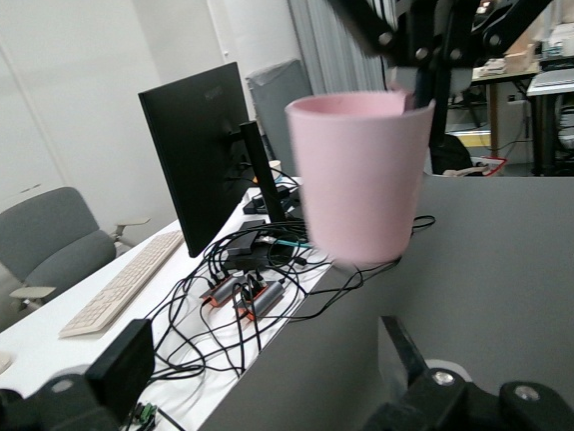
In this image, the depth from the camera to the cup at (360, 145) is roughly 22.0 cm.
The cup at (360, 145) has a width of 7.6 cm.
